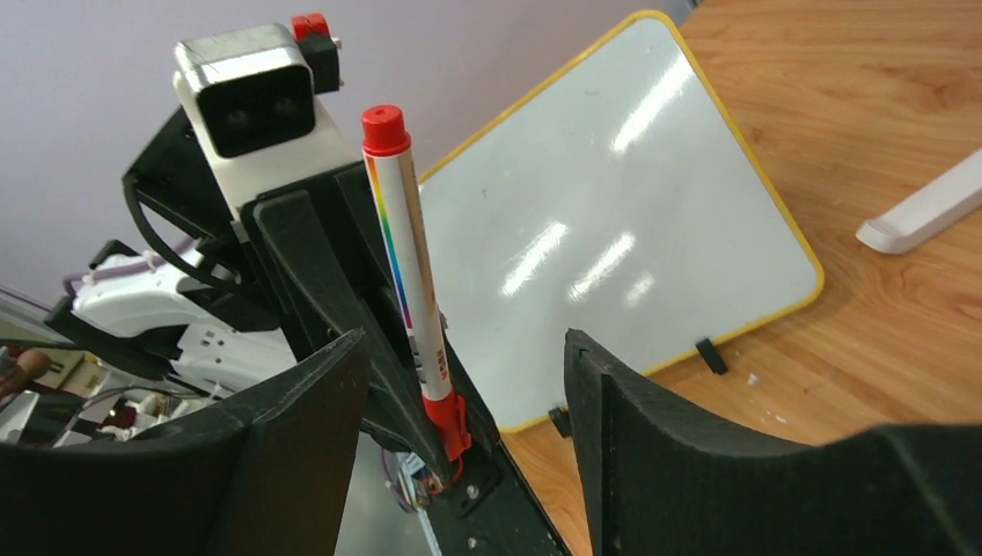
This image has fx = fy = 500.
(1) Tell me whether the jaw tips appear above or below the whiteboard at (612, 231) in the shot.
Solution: Below
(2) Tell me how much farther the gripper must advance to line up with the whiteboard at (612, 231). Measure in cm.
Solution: ~23.9 cm
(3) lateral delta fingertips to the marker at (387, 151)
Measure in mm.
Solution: Left: 14 mm
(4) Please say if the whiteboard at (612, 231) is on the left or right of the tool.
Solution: Right
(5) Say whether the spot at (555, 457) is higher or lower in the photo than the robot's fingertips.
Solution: Lower
